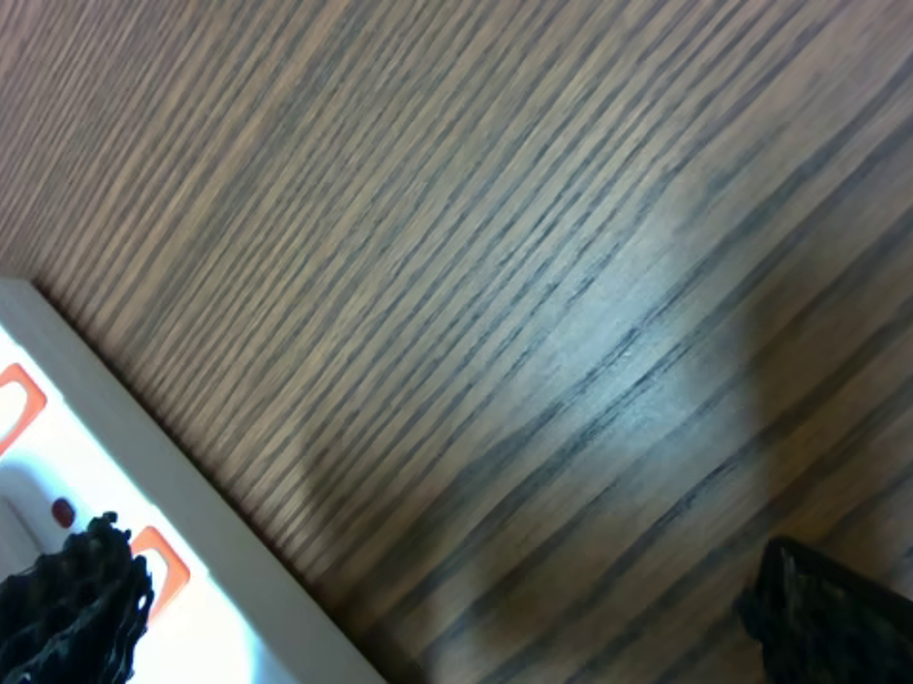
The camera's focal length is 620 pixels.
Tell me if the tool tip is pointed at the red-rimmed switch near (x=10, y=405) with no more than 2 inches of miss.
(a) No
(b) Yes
(a) No
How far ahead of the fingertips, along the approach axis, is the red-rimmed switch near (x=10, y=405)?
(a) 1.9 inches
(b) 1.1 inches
(a) 1.9 inches
